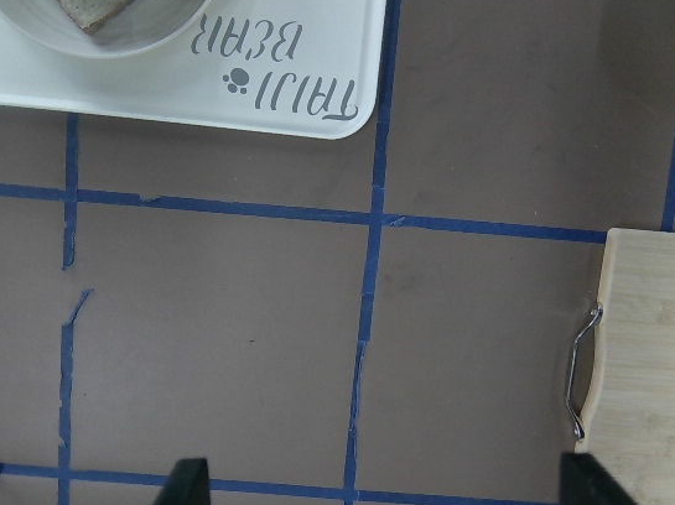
the thin metal handle lateral offset from jaws: 20cm to the right
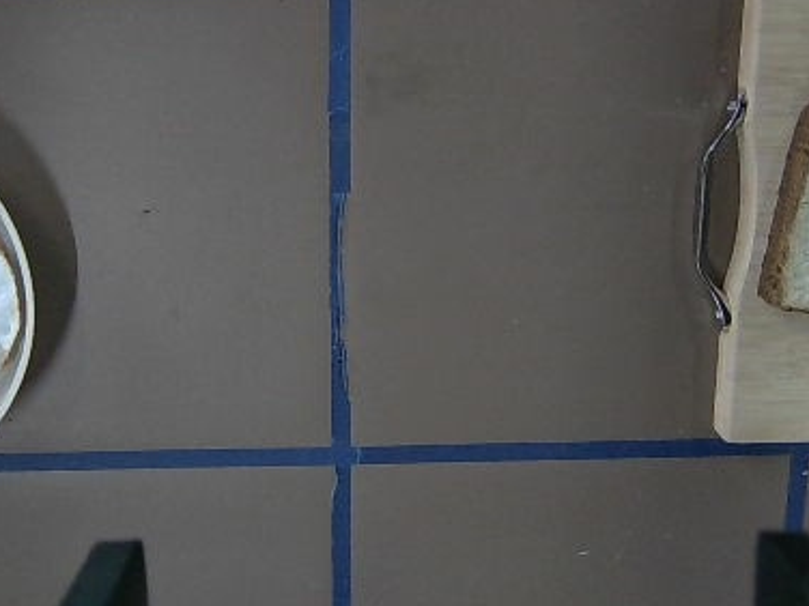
the thin metal handle lateral offset from jaws: 16cm to the right
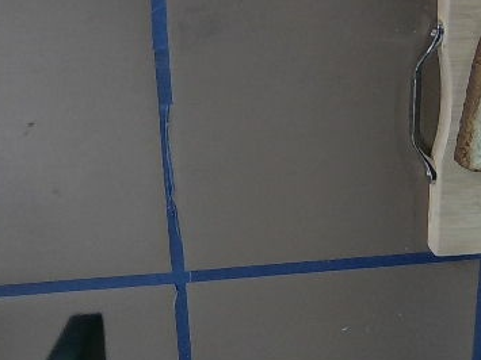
the thin metal handle at x=436, y=35 lateral offset from jaws: 12cm to the right
